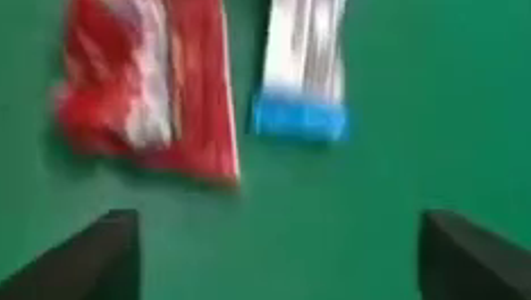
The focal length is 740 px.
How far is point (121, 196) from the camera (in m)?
0.230
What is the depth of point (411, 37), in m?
0.270
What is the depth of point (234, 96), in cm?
24.6
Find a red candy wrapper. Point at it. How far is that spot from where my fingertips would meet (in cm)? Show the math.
Where the fingertips would meet: pixel (290, 248), depth ~ 11.0 cm
Red candy wrapper: pixel (144, 98), depth ~ 22.3 cm
Forward = object depth - fingertip depth = 22.3 - 11.0 = 11.3 cm
Right of the fingertips ~ -3.4 cm
Down from the fingertips ~ -2.5 cm
Distance = sqrt(forward**2 + right**2 + down**2) = sqrt(11.3**2 + (-3.4)**2 + (-2.5)**2) = 12.1 cm
